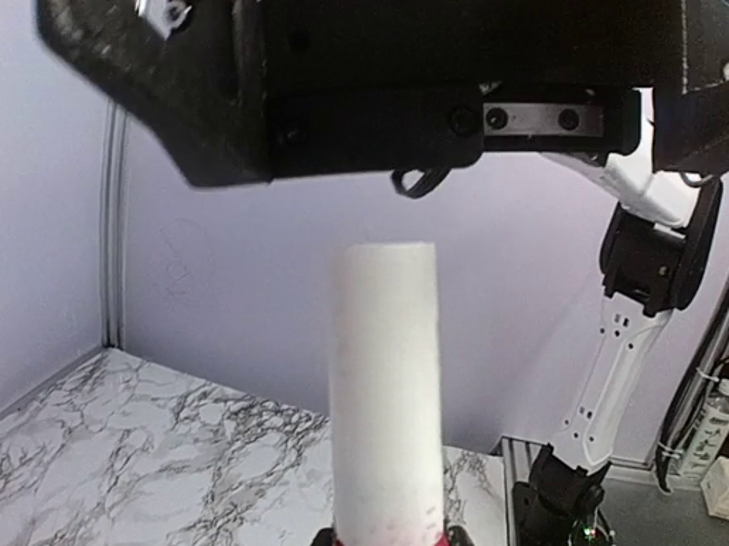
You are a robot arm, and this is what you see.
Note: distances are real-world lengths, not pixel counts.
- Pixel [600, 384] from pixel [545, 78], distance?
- 398 mm
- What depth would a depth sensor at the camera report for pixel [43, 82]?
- 539 mm
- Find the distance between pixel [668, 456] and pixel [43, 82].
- 1135 mm
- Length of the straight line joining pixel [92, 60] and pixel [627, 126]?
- 125 mm
